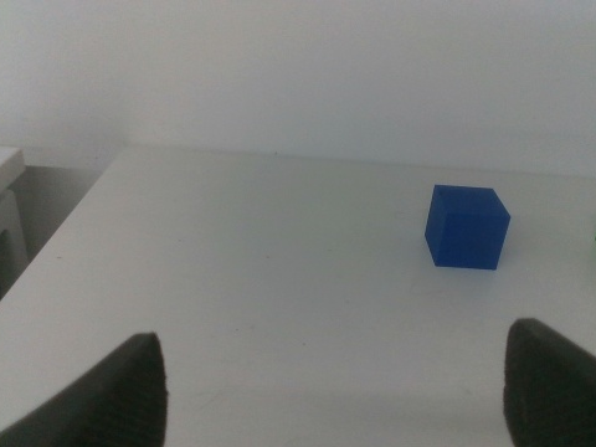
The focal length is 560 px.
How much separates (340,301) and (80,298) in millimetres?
186

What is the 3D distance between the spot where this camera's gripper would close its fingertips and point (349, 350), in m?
0.256

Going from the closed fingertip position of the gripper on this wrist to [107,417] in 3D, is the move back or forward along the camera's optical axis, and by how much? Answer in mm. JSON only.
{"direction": "back", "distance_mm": 27}

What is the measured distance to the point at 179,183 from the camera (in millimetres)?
587

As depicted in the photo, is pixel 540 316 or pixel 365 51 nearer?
pixel 540 316

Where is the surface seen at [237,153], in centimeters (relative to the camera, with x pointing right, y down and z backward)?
(-7.0, -8.2, -66.2)

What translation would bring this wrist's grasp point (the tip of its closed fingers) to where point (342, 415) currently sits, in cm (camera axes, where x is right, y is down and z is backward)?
(1.5, 8.0, -20.1)

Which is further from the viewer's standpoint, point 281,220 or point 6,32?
point 6,32

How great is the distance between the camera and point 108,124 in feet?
2.148

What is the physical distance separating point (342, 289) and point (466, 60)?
0.310 meters

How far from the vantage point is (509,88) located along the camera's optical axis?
599mm

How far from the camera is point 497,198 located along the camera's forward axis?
45.7cm

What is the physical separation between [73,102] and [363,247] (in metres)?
0.379

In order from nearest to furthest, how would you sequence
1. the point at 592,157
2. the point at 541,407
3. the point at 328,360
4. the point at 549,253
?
the point at 541,407
the point at 328,360
the point at 549,253
the point at 592,157

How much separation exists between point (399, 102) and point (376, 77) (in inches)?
1.47

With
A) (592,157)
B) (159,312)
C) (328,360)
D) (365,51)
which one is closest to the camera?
(328,360)

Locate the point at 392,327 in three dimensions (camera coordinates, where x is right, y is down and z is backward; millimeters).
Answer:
(66, 73, -390)

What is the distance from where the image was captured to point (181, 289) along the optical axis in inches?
16.63

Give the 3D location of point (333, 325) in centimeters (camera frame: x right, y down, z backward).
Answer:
(2.5, 7.1, -38.9)

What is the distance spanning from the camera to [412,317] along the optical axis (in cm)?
40.0

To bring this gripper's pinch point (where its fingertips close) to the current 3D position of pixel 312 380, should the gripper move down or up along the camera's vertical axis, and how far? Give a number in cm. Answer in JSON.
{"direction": "down", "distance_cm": 6.7}

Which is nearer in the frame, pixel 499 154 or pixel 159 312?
pixel 159 312

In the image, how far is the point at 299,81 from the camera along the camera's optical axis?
612 millimetres

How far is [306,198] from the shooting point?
22.23 inches

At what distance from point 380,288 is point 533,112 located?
0.316 metres

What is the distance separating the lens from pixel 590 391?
8.3cm
